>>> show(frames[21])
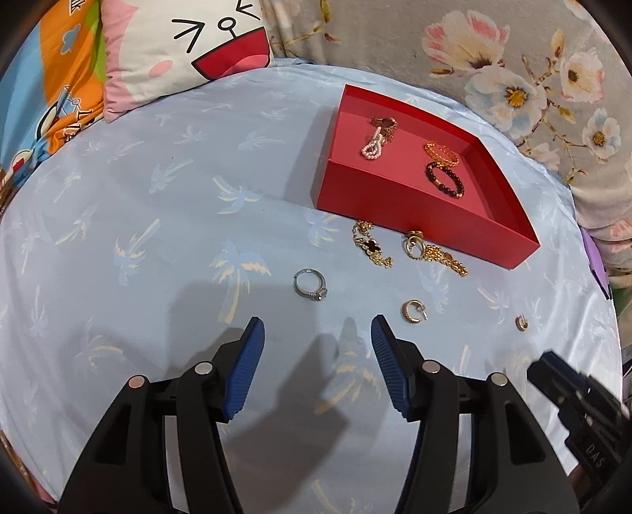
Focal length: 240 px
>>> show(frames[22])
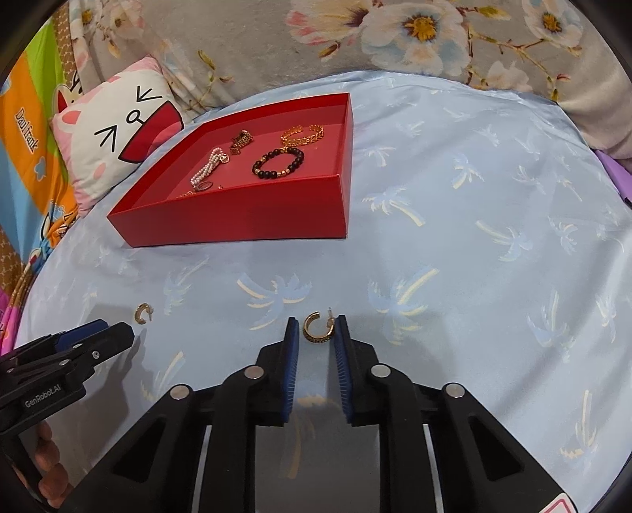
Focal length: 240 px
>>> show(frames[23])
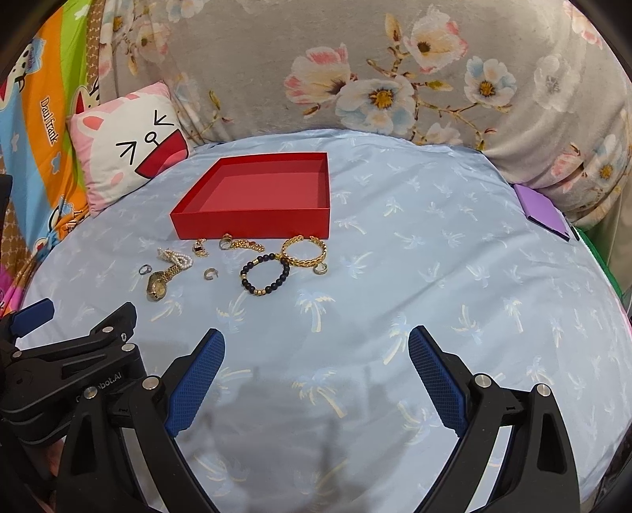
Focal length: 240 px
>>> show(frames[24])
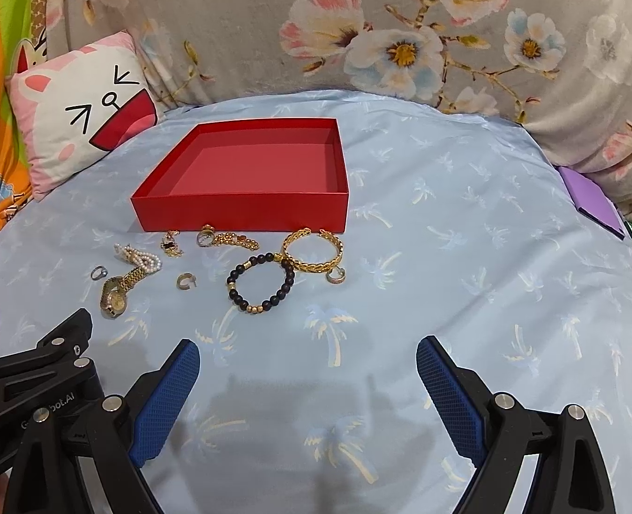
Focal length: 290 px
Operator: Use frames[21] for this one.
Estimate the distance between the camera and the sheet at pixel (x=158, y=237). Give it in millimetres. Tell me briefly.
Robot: Roughly 158 mm.
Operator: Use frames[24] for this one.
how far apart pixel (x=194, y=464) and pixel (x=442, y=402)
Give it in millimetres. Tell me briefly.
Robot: Around 163 mm, point to point.
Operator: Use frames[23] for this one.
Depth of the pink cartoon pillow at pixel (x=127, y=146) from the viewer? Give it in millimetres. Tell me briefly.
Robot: Approximately 443 mm.
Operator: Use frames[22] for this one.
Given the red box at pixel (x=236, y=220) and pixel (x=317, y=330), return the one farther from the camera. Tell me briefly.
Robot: The red box at pixel (x=236, y=220) sits farther back.
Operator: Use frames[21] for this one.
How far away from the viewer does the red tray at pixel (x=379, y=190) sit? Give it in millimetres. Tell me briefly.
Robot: It's 175 mm away.
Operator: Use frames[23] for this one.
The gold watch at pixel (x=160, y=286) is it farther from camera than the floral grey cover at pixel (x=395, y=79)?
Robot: no
